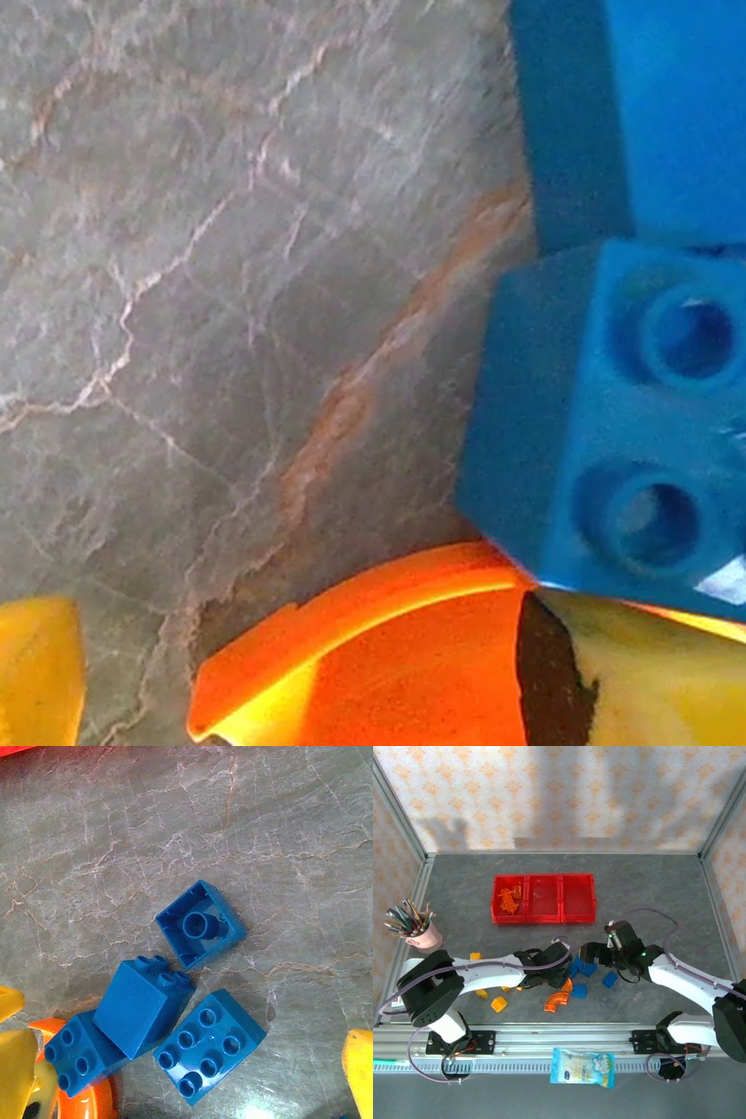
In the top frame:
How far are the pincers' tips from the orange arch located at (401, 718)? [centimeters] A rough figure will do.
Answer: 3 centimeters
